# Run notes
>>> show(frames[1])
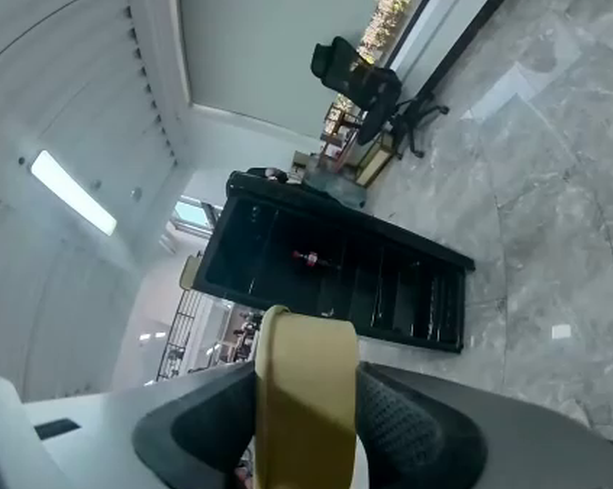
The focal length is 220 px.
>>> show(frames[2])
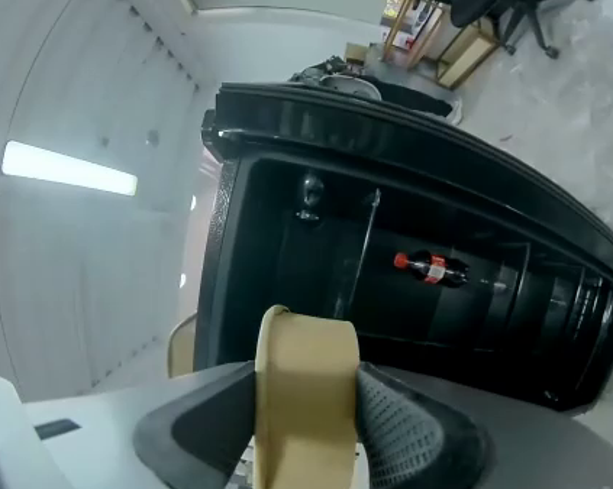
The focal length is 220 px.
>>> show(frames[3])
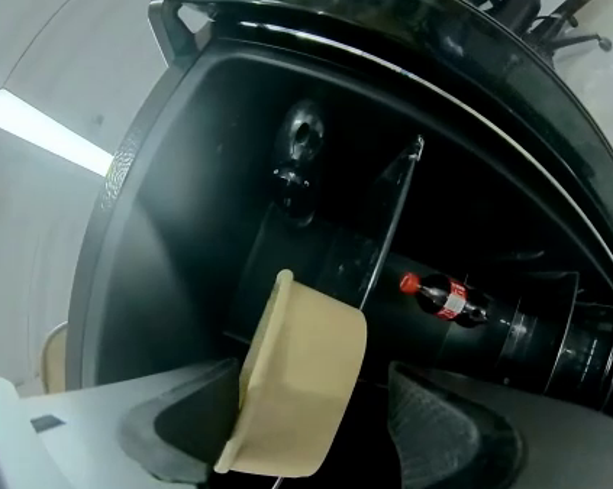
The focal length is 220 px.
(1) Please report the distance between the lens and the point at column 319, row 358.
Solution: 0.085m.
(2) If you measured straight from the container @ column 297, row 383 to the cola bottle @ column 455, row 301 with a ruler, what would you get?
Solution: 0.280m.
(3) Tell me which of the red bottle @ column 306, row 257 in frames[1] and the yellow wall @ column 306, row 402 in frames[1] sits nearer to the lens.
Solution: The yellow wall.
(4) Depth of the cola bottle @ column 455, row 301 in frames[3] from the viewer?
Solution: 0.262m.
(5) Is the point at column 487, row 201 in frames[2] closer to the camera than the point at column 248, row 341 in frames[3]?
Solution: Yep.
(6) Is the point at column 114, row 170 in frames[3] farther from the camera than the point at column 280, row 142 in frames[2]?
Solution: Nope.
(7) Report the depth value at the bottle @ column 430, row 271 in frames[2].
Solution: 0.373m.
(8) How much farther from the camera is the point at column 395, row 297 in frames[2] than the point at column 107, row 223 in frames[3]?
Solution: 0.382m.
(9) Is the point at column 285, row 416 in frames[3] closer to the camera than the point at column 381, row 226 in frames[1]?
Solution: Yep.
